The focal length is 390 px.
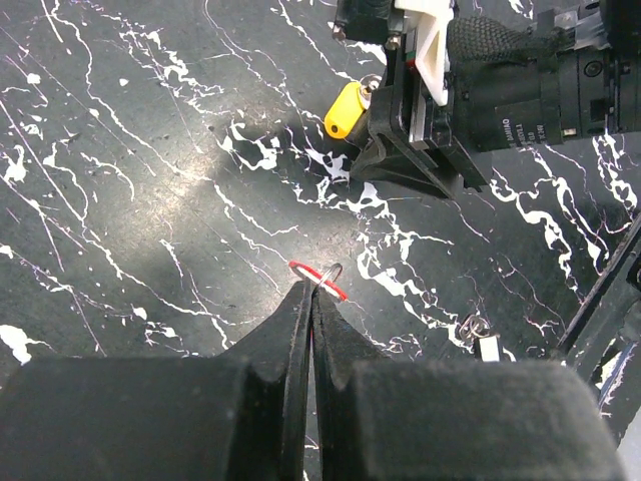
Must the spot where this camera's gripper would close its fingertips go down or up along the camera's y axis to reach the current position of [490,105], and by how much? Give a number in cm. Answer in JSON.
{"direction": "up", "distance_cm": 8.0}

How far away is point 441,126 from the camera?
6.63 inches

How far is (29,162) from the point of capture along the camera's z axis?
22.9 centimetres

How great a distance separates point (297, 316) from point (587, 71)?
0.149 metres

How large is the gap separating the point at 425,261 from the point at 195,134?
0.201 m

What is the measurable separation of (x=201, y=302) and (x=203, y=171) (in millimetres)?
87

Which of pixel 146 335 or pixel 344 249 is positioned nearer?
pixel 146 335

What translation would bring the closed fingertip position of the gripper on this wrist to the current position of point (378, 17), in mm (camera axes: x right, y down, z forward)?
(23, -94, -19)

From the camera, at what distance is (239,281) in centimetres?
27.1

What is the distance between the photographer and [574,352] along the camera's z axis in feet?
1.257

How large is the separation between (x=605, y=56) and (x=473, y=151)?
61 millimetres

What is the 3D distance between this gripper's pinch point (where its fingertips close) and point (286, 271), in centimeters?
13.4

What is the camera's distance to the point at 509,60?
0.166 metres

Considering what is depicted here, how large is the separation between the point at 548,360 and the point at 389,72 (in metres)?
0.315

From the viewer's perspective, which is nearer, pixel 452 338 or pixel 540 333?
pixel 452 338

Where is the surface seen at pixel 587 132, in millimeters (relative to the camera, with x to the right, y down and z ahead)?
(119, -48, 168)

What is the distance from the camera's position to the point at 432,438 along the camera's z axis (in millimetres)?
29

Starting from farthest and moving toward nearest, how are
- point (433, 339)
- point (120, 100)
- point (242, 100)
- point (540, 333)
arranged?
point (540, 333)
point (433, 339)
point (242, 100)
point (120, 100)

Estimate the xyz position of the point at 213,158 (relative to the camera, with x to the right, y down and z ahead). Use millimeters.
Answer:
(-67, -57, 266)

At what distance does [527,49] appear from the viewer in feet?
0.530

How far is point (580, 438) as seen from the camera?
2.9 centimetres

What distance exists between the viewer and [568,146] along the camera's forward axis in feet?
1.249

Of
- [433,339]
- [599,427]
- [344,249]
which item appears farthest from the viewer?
[433,339]

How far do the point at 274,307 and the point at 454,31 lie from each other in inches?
7.76

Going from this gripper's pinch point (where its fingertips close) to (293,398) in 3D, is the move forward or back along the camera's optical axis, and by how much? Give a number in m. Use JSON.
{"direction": "back", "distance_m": 0.078}

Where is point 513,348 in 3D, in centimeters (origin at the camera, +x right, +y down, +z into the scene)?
(18.2, 9.5, 35.4)

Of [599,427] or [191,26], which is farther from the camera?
[191,26]
